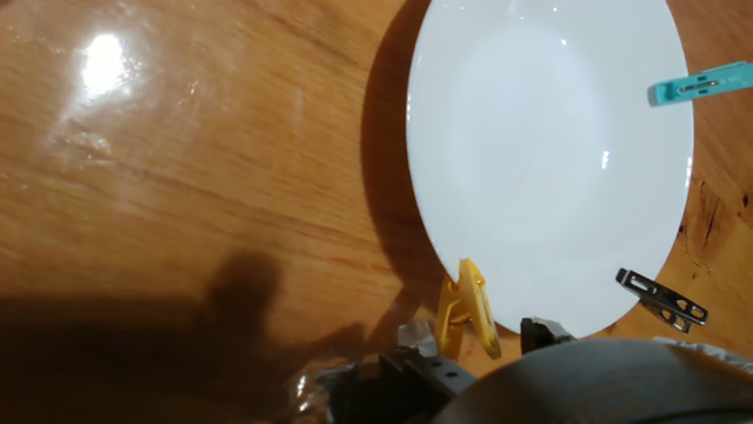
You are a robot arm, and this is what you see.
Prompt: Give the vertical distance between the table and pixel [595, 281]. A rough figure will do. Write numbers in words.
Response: two centimetres

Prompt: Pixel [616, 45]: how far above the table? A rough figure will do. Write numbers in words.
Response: two centimetres

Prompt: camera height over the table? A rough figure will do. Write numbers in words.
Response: twenty-one centimetres

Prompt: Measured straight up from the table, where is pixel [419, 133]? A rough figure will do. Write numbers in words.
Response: three centimetres

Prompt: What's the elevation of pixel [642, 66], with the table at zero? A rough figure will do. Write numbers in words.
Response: two centimetres

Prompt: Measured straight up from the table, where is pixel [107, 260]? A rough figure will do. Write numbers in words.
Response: zero centimetres

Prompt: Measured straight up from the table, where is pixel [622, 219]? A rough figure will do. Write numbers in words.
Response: two centimetres

